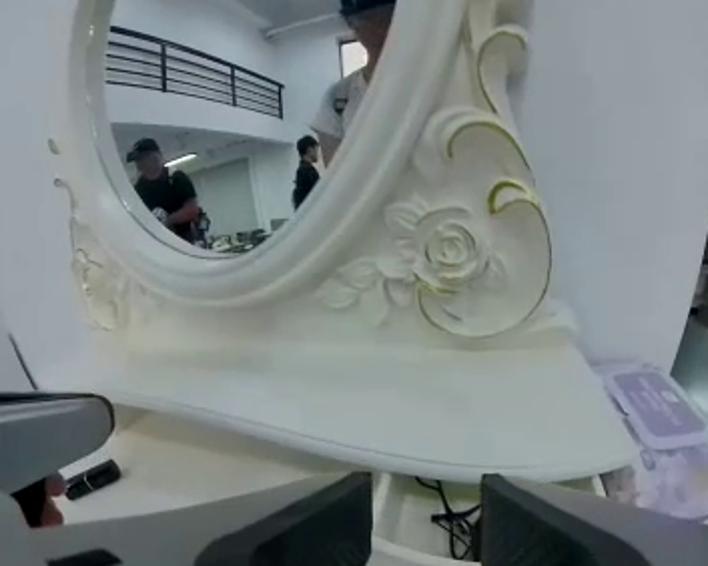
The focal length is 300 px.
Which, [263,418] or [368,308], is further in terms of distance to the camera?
[368,308]

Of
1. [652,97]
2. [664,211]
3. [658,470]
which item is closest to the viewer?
[658,470]

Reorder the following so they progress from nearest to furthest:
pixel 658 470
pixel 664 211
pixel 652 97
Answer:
pixel 658 470, pixel 652 97, pixel 664 211

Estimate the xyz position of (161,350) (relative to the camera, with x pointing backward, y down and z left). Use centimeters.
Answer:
(-39.5, 8.3, 26.8)

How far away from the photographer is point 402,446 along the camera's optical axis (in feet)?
0.556

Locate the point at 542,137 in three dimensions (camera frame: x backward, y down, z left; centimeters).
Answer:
(-20.3, -12.2, -14.2)

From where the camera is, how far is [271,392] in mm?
251

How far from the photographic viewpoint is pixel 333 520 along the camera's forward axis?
0.074 m

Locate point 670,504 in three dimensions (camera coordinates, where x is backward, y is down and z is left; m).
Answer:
(-0.093, 0.140, -0.197)

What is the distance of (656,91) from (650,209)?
0.365 feet

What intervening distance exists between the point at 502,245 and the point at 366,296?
129 mm

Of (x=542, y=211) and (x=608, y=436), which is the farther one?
(x=542, y=211)

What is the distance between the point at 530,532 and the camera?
0.189 feet

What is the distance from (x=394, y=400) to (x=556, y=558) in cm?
17.2

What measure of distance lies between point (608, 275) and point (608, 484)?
0.615ft

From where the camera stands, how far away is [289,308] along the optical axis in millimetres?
316

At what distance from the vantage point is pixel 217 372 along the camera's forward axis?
0.991 ft

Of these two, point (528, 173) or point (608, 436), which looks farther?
point (528, 173)

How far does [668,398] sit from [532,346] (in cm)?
12.9

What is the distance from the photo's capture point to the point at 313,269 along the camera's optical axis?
0.921ft

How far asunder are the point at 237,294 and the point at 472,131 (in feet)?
0.859

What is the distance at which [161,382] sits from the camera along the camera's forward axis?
0.977ft

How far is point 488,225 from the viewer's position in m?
0.225
